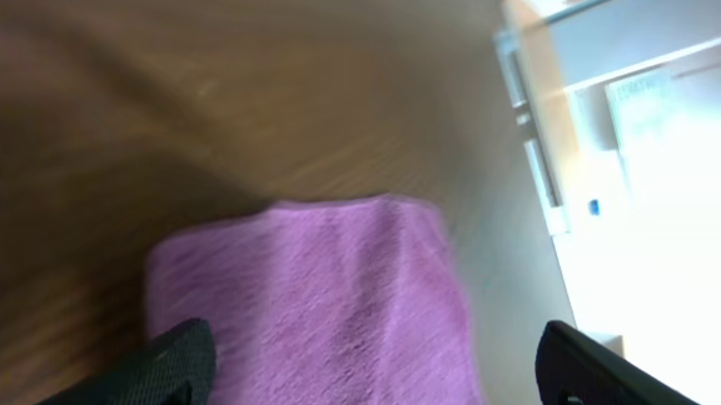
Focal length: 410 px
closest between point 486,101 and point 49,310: point 49,310
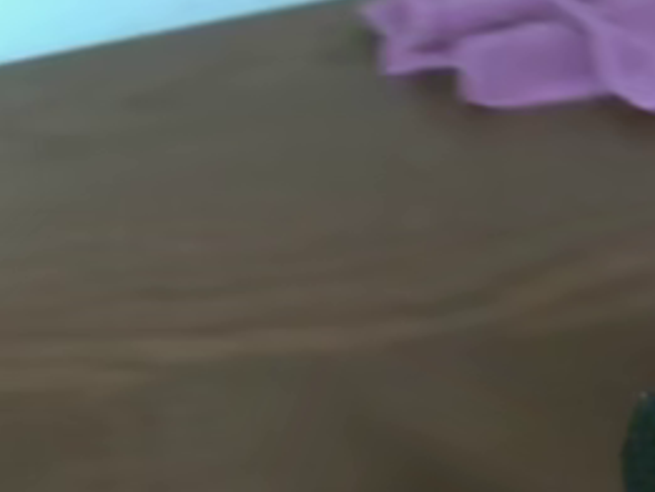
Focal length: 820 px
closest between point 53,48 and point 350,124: point 350,124
